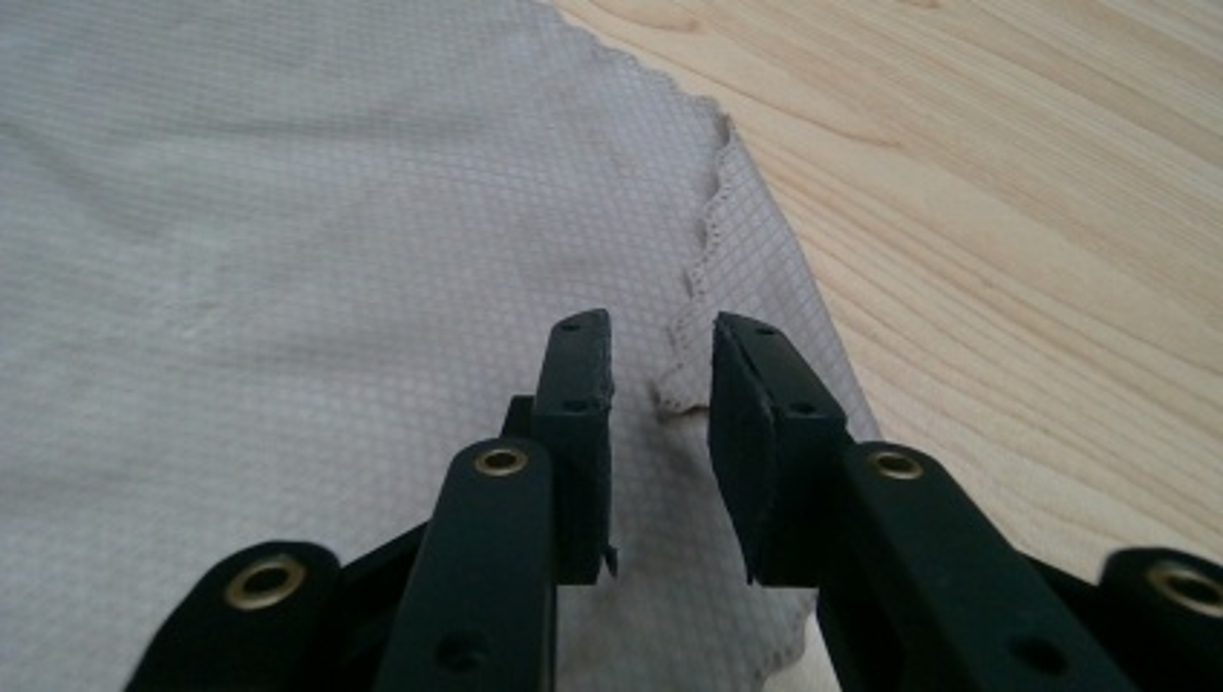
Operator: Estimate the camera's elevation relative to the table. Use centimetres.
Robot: 11.4 cm
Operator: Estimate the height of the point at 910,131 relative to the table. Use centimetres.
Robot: 0.0 cm
